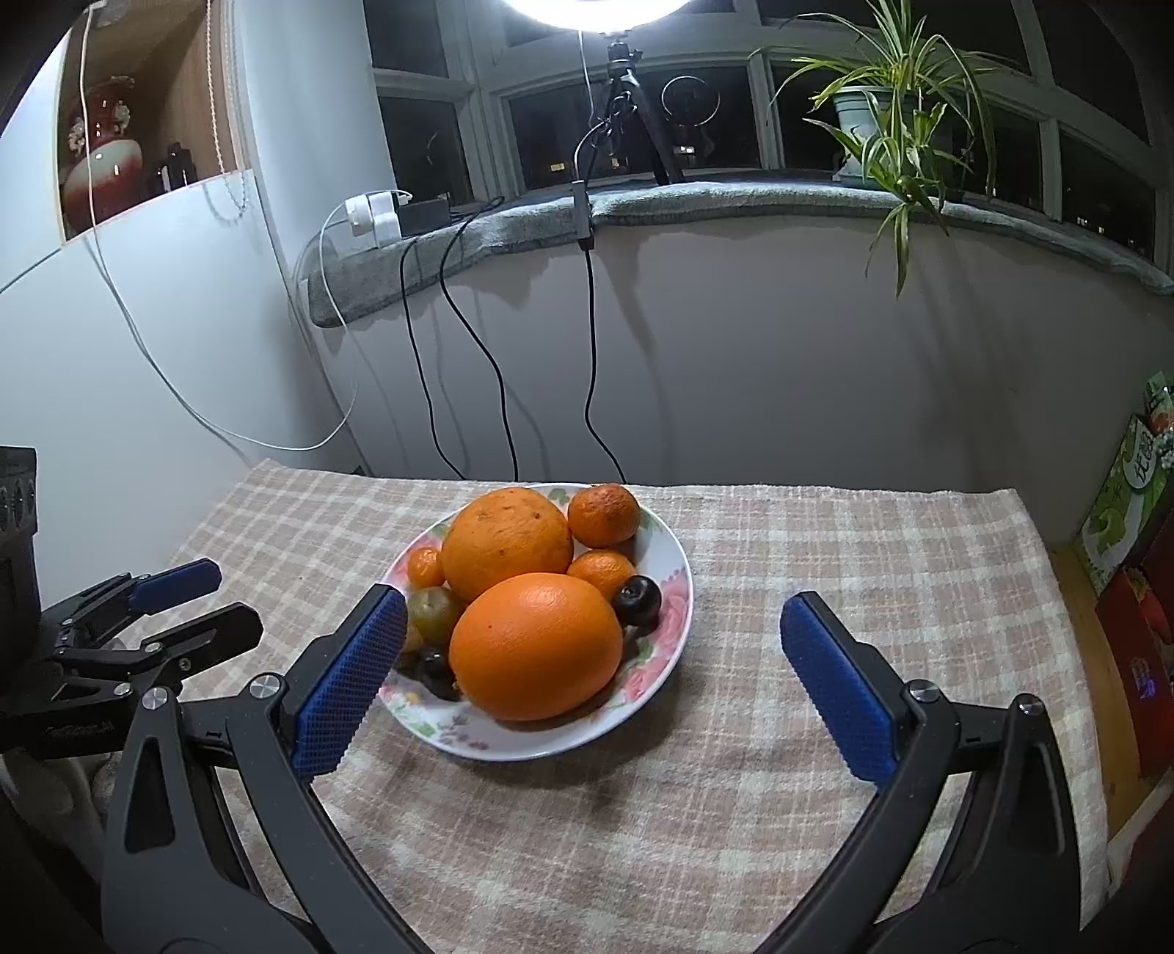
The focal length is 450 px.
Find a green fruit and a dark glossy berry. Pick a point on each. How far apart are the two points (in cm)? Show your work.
Green fruit: pixel (434, 610), depth: about 21.7 cm
Dark glossy berry: pixel (637, 601), depth: about 20.0 cm
Difference in the image plane: about 10.4 cm
Depth difference = 21.7 - 20.0 = 1.7 cm
Straight-line distance = sqrt(difference in the image plane^2 + depth difference^2) = sqrt(10.4^2 + 1.7^2) = 10.5 cm
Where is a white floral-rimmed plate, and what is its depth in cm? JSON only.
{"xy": [462, 730], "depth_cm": 17.1}
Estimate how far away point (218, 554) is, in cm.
34.3
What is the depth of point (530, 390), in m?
0.52
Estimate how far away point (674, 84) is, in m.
0.81
